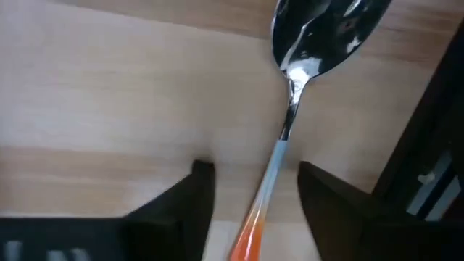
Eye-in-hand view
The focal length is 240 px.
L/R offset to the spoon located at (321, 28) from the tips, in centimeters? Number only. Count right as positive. +1.9
